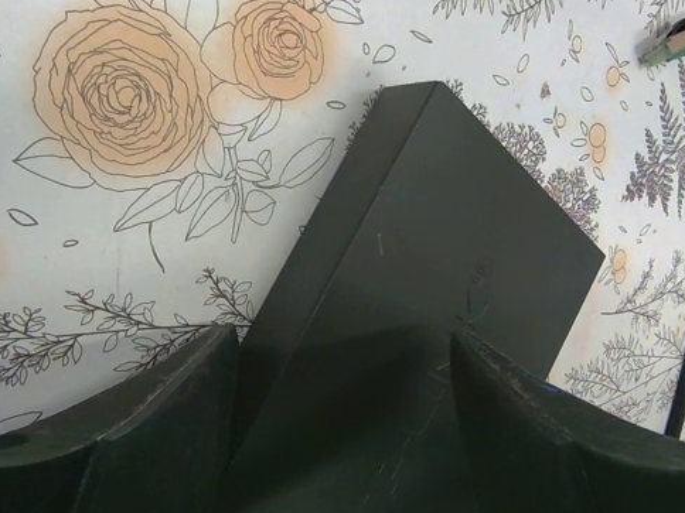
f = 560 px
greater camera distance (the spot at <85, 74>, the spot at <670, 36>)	spot at <670, 36>
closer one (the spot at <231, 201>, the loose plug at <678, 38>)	spot at <231, 201>
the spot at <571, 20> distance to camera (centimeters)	20.3
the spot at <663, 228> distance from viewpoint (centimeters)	26.2
